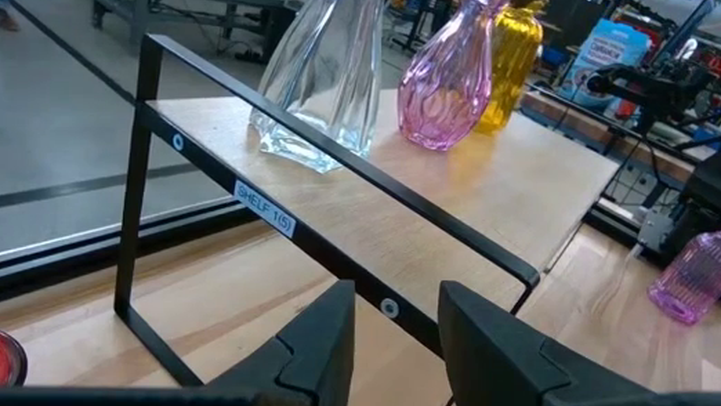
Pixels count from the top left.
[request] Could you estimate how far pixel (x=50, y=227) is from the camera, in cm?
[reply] Around 149 centimeters
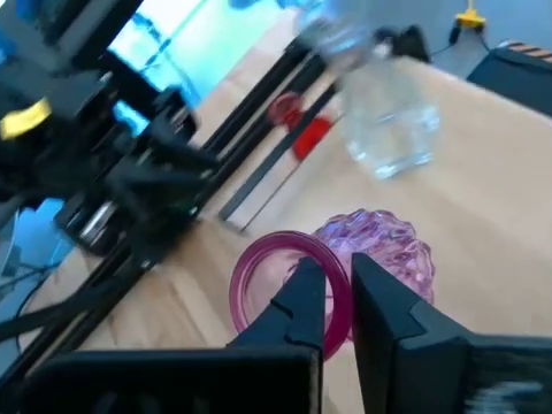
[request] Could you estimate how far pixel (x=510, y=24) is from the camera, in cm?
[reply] Around 134 centimeters
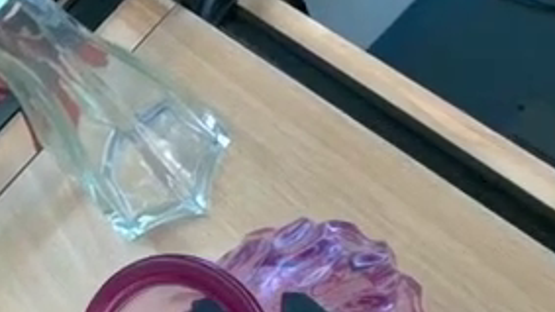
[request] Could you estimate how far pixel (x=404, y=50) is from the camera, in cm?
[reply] Around 141 centimeters
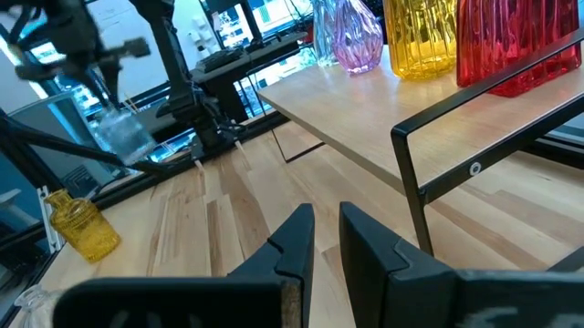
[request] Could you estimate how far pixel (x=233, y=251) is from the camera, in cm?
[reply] Around 40 centimeters
